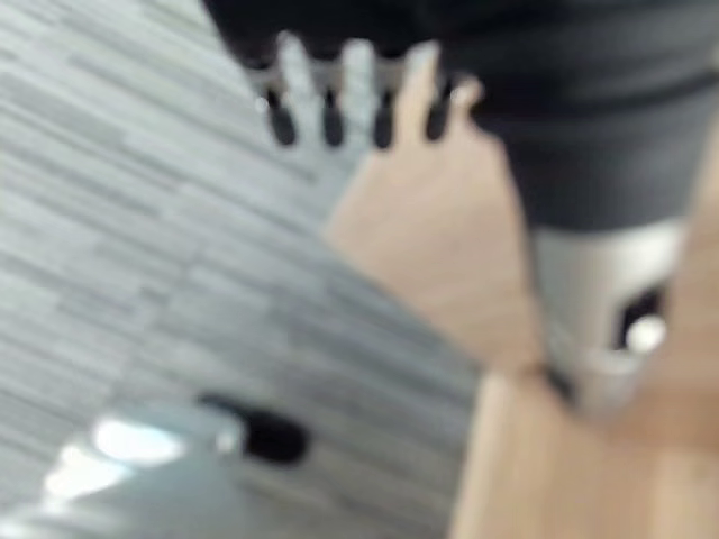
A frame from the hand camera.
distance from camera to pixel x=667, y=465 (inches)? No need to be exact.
18
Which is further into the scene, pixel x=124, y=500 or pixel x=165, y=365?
pixel x=165, y=365
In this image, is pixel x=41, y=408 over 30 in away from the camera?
nope
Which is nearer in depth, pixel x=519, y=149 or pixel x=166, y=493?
pixel x=519, y=149
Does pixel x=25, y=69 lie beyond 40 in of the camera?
nope
